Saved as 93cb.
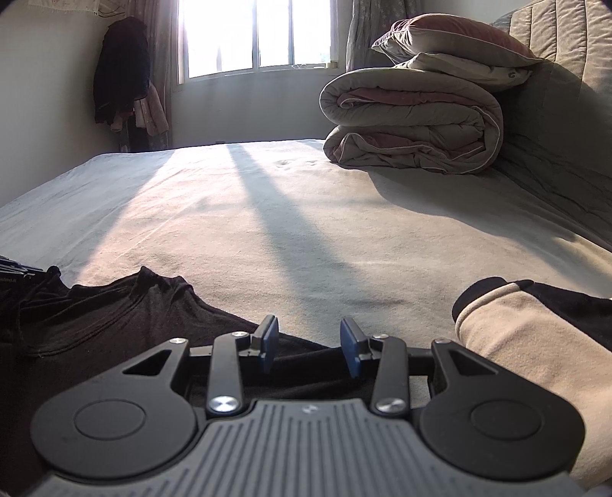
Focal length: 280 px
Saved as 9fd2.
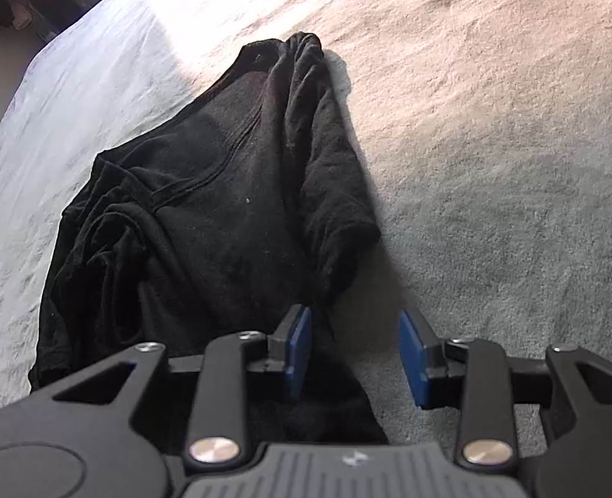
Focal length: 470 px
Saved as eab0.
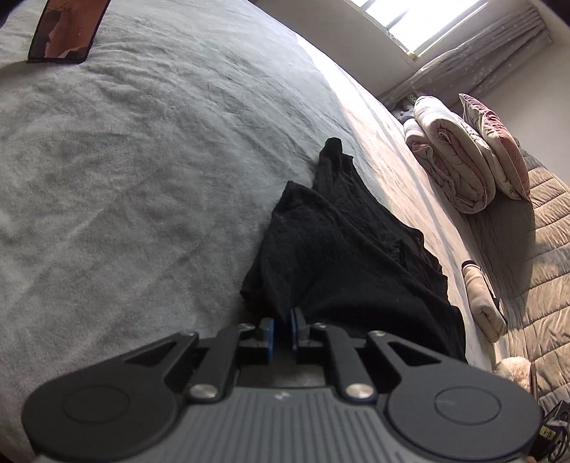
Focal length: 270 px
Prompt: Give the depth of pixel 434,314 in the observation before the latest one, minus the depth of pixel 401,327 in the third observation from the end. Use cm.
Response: -2.7

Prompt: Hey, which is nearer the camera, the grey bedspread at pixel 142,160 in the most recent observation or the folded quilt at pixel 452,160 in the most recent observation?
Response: grey bedspread

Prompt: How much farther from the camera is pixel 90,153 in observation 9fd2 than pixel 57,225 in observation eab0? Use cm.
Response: 42.6

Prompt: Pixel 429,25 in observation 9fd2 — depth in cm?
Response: 26.6

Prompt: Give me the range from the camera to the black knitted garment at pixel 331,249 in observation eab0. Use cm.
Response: 21.4

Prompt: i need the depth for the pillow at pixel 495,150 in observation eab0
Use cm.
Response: 83.6

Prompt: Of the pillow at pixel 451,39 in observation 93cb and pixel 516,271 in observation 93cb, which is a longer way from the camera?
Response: pillow at pixel 451,39 in observation 93cb

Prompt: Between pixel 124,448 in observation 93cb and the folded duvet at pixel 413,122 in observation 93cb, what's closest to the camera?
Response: pixel 124,448 in observation 93cb

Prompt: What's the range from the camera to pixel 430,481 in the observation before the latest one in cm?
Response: 5.5

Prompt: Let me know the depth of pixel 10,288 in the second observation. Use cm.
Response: 50.6

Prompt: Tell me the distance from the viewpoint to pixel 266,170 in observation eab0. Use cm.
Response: 24.9

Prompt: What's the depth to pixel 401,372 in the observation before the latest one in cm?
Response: 17.1

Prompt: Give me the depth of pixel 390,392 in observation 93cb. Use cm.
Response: 6.1

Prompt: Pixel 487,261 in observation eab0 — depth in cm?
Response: 88.1

